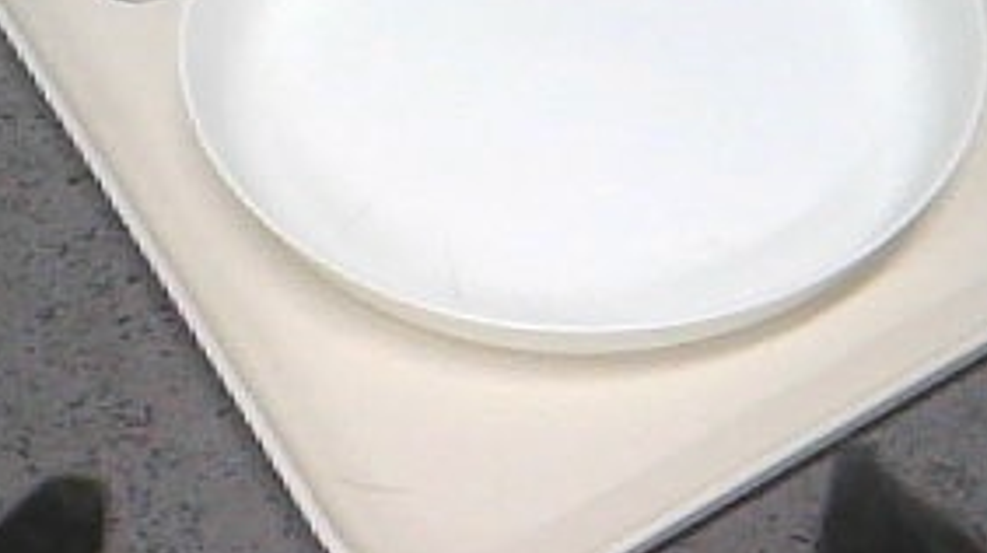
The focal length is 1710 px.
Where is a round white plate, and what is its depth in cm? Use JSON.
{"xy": [589, 61], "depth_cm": 40.4}
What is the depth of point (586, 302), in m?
0.358
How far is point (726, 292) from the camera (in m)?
0.359
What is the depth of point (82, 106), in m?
0.399
